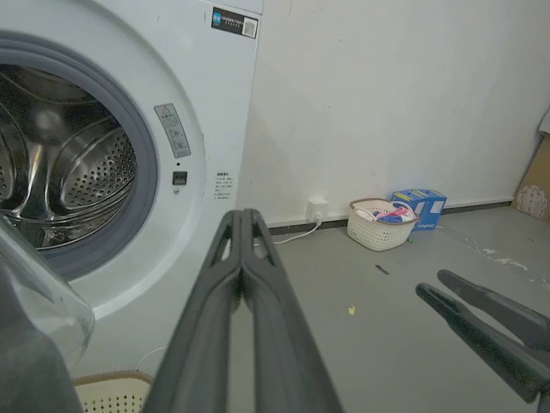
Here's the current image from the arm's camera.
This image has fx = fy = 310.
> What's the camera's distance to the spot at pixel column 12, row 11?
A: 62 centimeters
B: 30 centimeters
B
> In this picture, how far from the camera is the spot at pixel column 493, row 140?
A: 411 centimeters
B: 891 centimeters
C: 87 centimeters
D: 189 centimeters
D
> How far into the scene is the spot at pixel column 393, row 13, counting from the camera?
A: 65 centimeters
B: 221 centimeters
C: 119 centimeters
C
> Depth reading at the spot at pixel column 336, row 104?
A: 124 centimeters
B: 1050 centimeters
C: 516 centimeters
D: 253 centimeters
A
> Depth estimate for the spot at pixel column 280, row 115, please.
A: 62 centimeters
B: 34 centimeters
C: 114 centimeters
C
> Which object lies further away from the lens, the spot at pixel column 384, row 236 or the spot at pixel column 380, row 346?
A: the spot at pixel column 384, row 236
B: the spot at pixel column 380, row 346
A
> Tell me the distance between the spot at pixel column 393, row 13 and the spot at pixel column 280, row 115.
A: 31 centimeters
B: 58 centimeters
B
